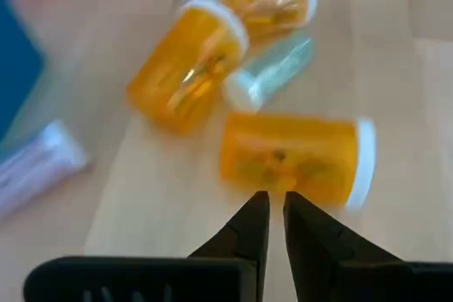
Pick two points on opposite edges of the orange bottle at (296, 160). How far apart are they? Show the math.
Real span ≈ 7.1 cm
Edge pixels: (220, 157), (374, 165)
Apparent span = sqrt((374 - 220)^2 + (165 - 157)^2) = 154 px
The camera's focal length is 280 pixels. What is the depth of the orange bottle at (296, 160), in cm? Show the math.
Depth = focal length * real span / apparent span = 280 * 7.1 / 154 = 12.9 cm
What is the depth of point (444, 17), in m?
0.220
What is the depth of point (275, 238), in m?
0.141
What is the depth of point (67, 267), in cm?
3.4
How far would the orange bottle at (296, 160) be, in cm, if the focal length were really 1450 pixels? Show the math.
Depth = focal length * real span / apparent span = 1450 * 7.1 / 154 = 66.9 cm
